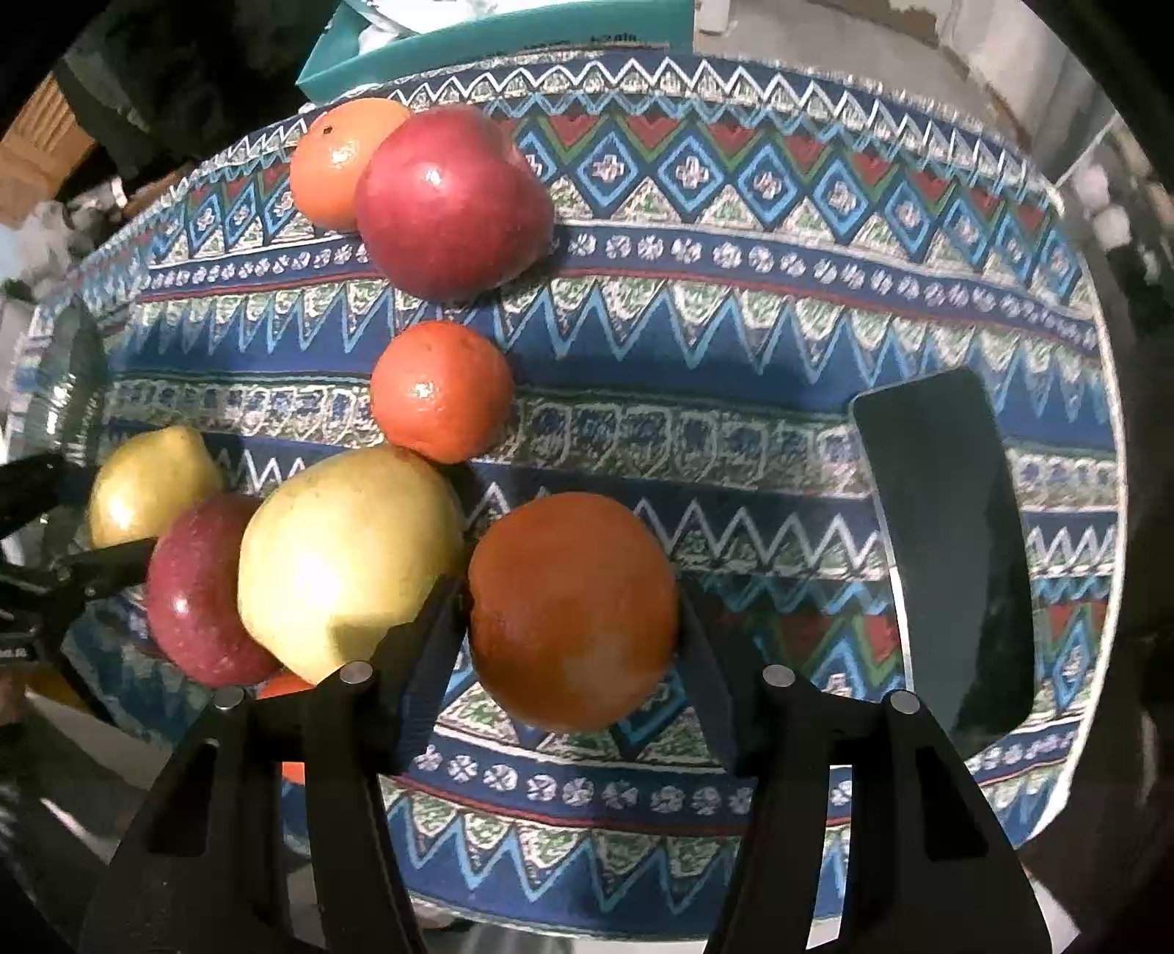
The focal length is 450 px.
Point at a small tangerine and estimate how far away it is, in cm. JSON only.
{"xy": [441, 390], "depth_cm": 12.8}
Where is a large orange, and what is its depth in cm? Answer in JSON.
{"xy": [573, 610], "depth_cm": 9.2}
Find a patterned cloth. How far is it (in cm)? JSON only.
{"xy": [734, 353], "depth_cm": 15.4}
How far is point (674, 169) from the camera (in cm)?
15.9
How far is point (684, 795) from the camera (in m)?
0.125
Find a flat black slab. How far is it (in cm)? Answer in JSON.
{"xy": [947, 551], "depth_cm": 12.1}
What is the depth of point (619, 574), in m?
0.096
